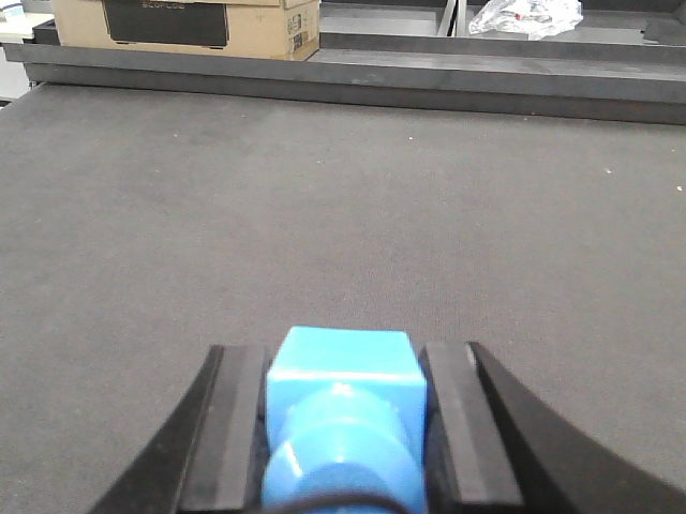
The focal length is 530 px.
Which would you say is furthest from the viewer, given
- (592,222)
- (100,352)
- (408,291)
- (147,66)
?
(147,66)

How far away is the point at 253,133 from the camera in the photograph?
0.92 metres

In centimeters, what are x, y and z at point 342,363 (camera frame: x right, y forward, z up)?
(0.0, 10.4, -2.4)

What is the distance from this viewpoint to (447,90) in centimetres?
96.5

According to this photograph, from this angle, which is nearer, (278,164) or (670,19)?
(278,164)

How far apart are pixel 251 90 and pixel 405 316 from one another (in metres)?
0.65

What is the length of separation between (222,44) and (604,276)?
0.78 m

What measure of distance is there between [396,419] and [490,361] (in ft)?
0.08

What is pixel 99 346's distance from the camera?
54.0cm

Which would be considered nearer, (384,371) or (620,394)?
(384,371)

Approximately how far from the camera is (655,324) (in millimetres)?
555

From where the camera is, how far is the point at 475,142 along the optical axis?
0.88 metres

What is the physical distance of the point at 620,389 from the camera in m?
0.49

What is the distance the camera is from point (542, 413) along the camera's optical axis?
8.9 centimetres

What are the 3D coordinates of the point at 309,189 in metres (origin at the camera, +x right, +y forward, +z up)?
(-0.048, 0.778, 0.075)

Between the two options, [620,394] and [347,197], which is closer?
[620,394]

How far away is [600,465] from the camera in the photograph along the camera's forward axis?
72 mm

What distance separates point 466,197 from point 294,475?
0.70 meters

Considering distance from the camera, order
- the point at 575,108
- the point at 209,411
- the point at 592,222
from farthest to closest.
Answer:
the point at 575,108, the point at 592,222, the point at 209,411

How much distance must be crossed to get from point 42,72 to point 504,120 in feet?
3.04

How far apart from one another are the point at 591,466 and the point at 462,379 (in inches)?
1.18

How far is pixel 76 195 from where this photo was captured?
0.77 m

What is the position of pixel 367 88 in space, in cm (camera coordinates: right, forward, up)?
(4.6, 99.1, 28.3)
